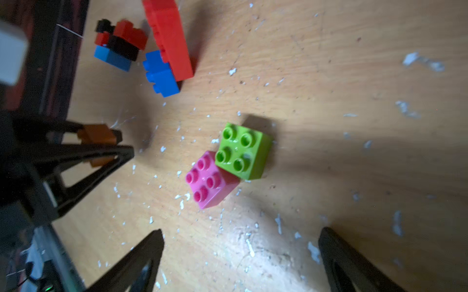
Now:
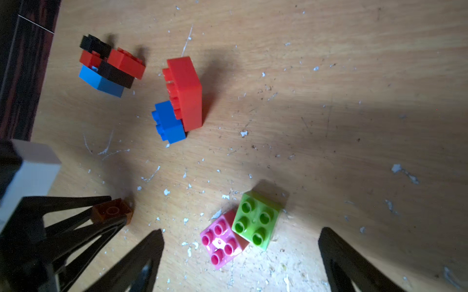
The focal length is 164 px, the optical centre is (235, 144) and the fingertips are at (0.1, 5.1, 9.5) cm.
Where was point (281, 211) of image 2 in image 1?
[271, 142]
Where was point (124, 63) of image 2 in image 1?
[127, 31]
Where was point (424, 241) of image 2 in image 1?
[456, 143]
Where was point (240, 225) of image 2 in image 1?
[221, 154]
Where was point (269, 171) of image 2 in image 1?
[257, 103]
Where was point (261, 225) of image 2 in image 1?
[243, 151]
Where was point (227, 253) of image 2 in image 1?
[208, 186]
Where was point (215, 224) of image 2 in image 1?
[198, 160]
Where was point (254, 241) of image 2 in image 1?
[235, 168]
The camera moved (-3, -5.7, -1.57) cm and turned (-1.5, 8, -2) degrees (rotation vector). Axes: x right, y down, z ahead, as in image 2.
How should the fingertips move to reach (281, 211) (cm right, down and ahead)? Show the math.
Match in image 1: (271, 142)
Lens distortion: small
With the camera's turn undone = (271, 142) rotated by (1.5, -8, 2) degrees = (248, 139)
Shift in y = 139 - 211 = -72 px
Pixels from centre = 139 - 144 = -5 px
Depth = (focal length × move down - pixels from centre × move ahead) / shift = (164 × (-5.7) - (-5) × (-1.57)) / (-72) = (-934.8 - 7.85) / (-72) = -942.65 / (-72) = 13.1 cm
Right of the camera ≈ 3.7 cm
Down from the camera ≈ 5.0 cm
From the fingertips = (right, down, depth) - fingertips = (3.7, 5.0, 13.1) - (0.1, 5.1, 9.5) = (3.6, -0.1, 3.6) cm
If I closed now, would that point be between the fingertips? no
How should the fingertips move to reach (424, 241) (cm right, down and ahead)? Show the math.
Match in image 1: (456, 143)
Lens distortion: small
With the camera's turn undone = (456, 143) rotated by (1.5, -8, 2) degrees = (401, 145)
Shift in y = 145 - 241 = -96 px
Pixels from centre = 145 - 144 = 1 px
Depth = (focal length × move down - pixels from centre × move ahead) / shift = (164 × (-5.7) - 1 × (-1.57)) / (-96) = (-934.8 - (-1.57)) / (-96) = -933.23 / (-96) = 9.7 cm
Right of the camera ≈ 11.2 cm
Down from the camera ≈ 5.4 cm
From the fingertips = (right, down, depth) - fingertips = (11.2, 5.4, 9.7) - (0.1, 5.1, 9.5) = (11.1, 0.3, 0.2) cm
If I closed now, would that point be between the fingertips? no
